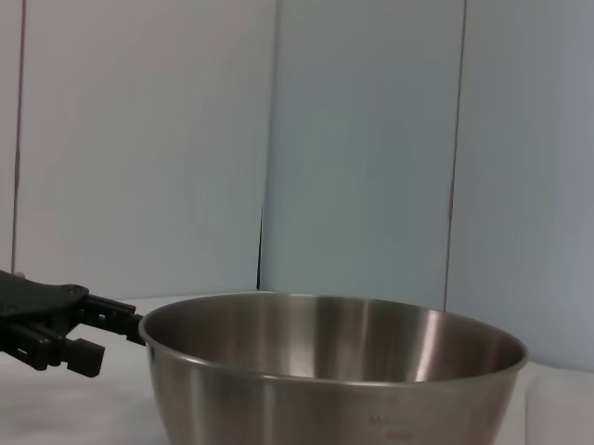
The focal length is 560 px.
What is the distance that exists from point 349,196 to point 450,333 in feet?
1.570

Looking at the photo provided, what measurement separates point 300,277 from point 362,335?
49.9cm

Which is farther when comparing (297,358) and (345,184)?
(345,184)

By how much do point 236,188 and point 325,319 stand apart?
0.531m

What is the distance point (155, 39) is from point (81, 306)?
1.827ft

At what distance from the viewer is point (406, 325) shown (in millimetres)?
425

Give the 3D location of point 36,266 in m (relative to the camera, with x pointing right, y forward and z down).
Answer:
(-0.383, 0.814, 0.061)

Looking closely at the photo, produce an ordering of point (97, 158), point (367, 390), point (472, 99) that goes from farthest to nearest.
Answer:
point (97, 158) > point (472, 99) > point (367, 390)

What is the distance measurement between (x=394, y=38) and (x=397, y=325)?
1.610 ft

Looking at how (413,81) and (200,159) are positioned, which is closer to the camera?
(413,81)

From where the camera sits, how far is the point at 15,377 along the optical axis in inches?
20.33

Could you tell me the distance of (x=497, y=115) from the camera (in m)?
0.677

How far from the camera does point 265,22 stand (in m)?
0.932

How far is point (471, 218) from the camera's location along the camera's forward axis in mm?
708

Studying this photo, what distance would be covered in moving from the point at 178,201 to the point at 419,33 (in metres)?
0.443

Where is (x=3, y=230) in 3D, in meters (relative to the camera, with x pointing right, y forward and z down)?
(-0.417, 0.789, 0.009)

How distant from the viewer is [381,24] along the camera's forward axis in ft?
2.621

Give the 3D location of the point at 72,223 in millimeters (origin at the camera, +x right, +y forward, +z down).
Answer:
(-338, 831, 0)

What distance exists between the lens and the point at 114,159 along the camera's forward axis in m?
0.850

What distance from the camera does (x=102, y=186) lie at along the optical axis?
84.6cm

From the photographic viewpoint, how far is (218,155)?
0.926m

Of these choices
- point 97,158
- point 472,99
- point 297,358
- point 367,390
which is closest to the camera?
point 367,390
